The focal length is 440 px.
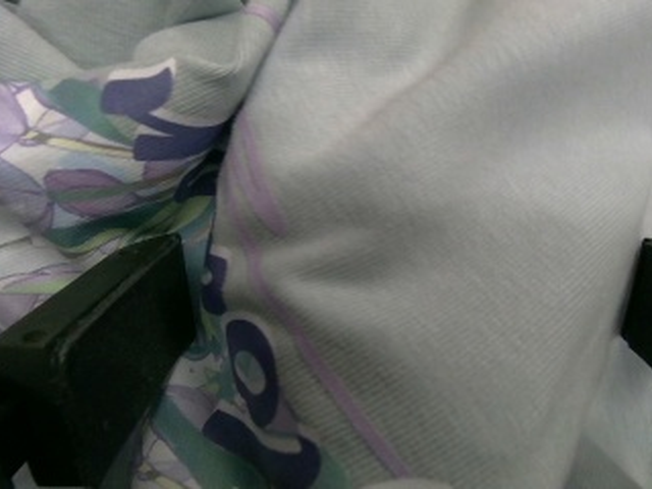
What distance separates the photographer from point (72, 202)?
0.089 meters

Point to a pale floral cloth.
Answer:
(416, 235)

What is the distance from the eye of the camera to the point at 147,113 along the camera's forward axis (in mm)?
83

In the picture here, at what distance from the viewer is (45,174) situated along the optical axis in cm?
8.5

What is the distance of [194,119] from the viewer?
0.084 meters
